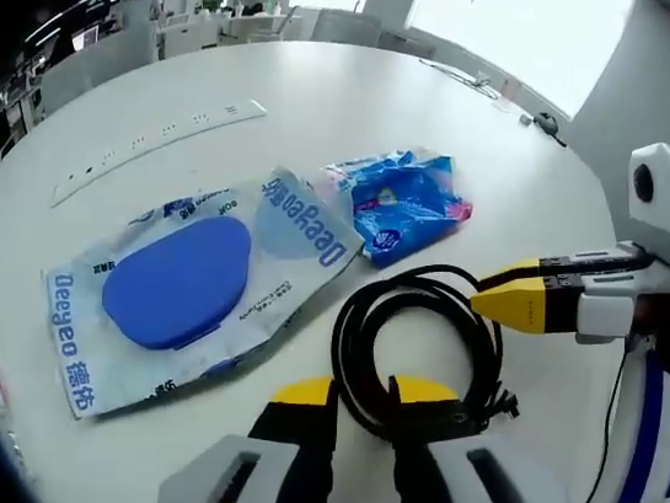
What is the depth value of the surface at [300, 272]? Its depth is about 0.144 meters.
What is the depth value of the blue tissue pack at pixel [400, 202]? Its depth is about 0.209 meters.
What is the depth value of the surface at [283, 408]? Its depth is about 0.083 meters.
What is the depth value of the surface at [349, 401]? Its depth is about 0.119 meters.
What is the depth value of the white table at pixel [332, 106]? Its depth is about 0.332 meters.
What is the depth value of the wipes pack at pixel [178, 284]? Its depth is about 0.130 meters.
